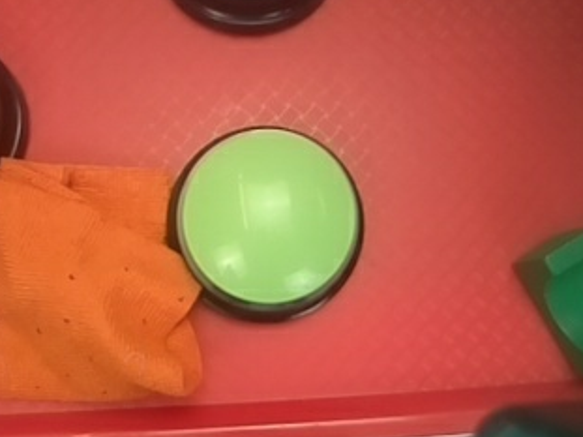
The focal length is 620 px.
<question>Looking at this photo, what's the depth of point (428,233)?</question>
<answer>30.0 centimetres</answer>
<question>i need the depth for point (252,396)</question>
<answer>28.2 centimetres</answer>
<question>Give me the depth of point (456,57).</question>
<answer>31.4 centimetres</answer>
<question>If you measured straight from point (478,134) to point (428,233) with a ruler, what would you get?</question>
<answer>5.5 centimetres</answer>
